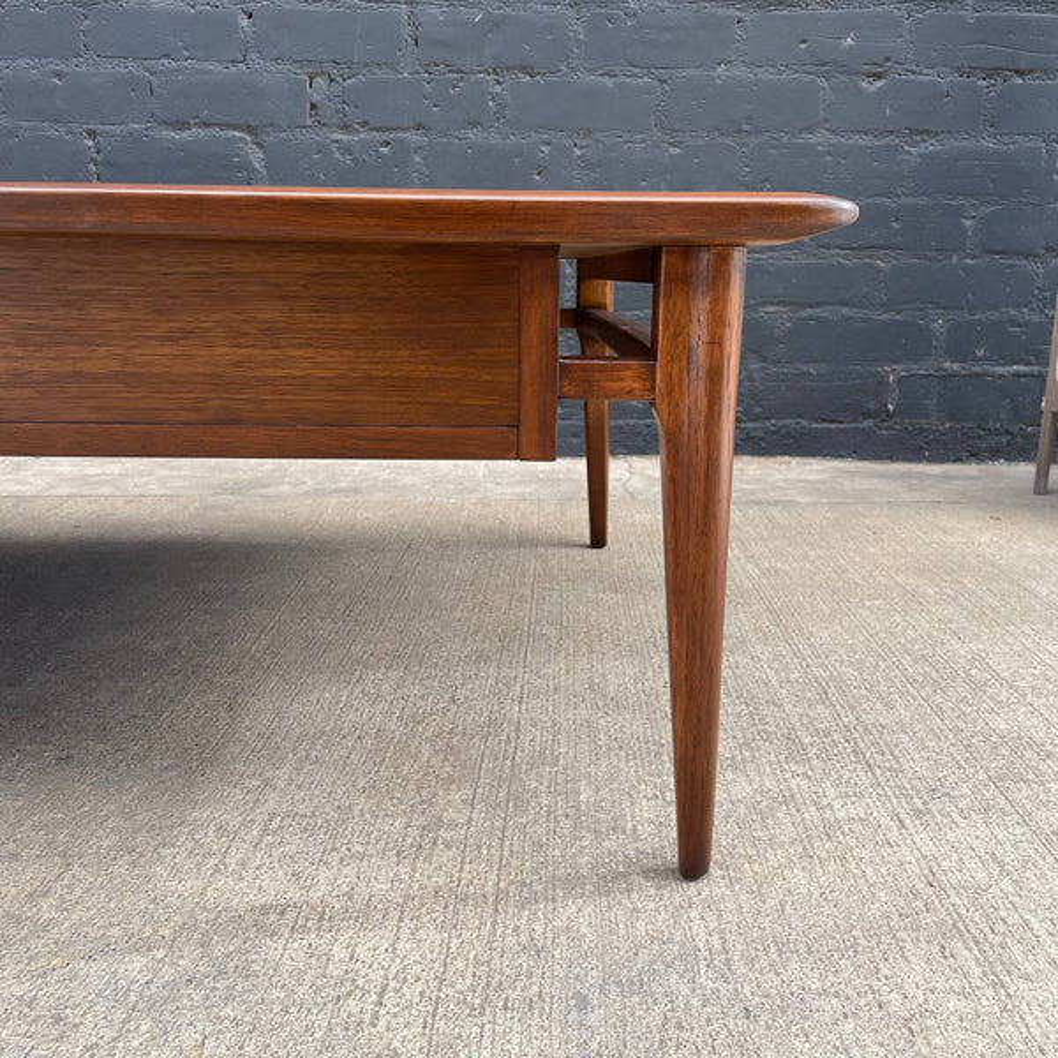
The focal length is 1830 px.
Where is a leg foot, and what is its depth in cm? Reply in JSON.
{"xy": [697, 512], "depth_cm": 104.9}
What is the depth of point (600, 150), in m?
2.368
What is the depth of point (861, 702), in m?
1.320
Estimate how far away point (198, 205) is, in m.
0.950
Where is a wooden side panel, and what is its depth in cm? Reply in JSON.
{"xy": [540, 355], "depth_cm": 103.4}
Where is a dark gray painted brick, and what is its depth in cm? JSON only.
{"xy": [826, 37], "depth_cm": 233.9}
